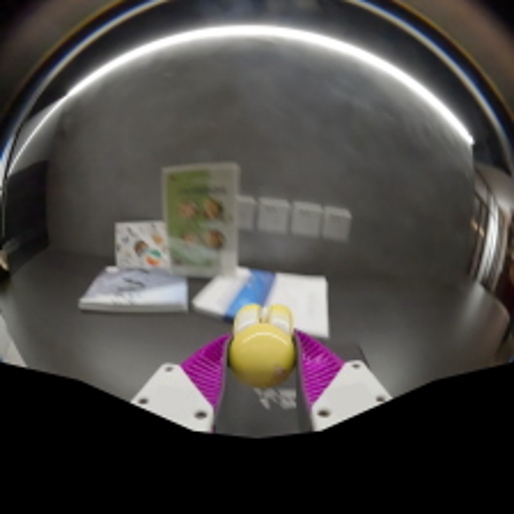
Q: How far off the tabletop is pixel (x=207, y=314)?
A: ~0.0cm
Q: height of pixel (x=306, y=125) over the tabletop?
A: ~49.2cm
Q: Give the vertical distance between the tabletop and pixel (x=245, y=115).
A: ~50.0cm
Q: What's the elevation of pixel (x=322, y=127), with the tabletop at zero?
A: ~49.7cm
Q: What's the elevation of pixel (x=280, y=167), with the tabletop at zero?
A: ~34.0cm
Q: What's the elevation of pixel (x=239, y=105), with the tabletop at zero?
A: ~53.6cm
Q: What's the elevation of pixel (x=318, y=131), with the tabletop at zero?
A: ~48.0cm
